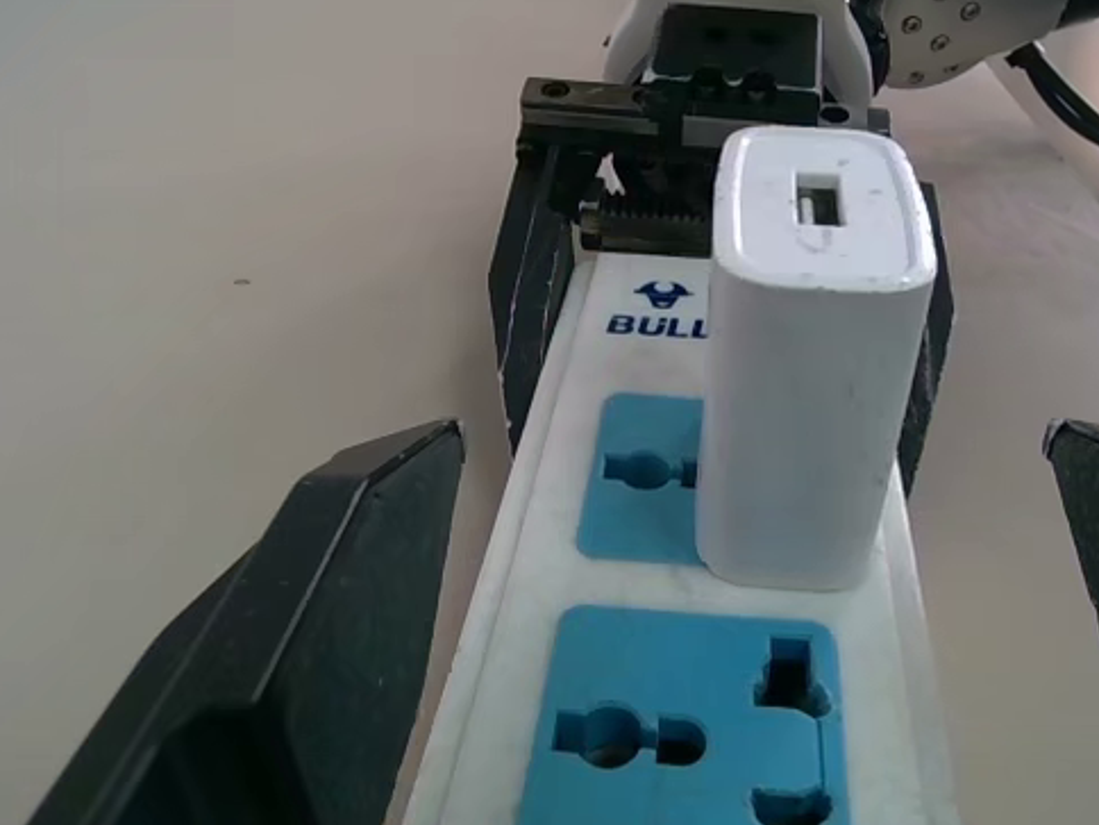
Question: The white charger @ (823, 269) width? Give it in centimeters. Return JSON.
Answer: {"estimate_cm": 2.2}

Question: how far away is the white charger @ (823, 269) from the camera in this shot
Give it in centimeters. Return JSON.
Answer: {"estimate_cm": 9.1}

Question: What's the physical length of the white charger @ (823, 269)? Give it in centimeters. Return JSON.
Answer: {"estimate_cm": 5.8}

